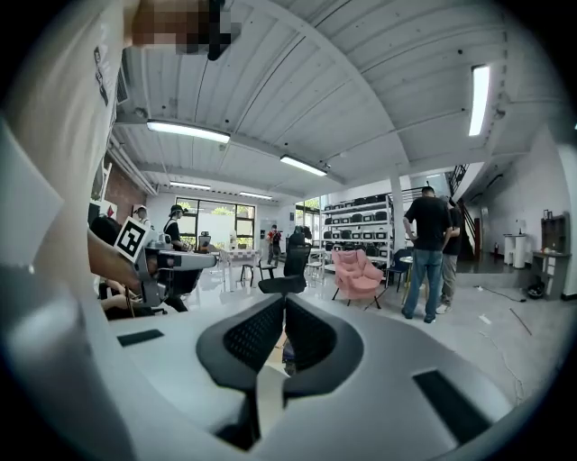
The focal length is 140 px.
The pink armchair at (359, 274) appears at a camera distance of 204cm.
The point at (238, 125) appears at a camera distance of 188cm.
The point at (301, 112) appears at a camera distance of 167cm.
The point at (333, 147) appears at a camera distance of 244cm.
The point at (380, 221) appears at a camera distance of 279cm.
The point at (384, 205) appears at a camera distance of 274cm.
